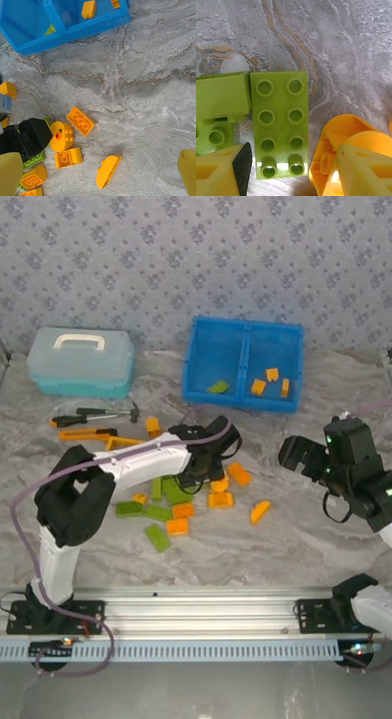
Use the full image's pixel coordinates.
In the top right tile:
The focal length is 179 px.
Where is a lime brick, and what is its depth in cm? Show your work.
Location: (280, 123)
Opposite edges: (278, 71), (282, 177)
Span in pixels = √((282 − 278)² + (177 − 71)²) = 106 px
True span ≈ 6.3 cm
Distance from the camera = focal length × true span / span in pixels = 179 × 6.3 / 106 = 10.6 cm
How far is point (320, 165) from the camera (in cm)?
11.3
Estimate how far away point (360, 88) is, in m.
0.123
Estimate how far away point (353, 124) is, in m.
0.115
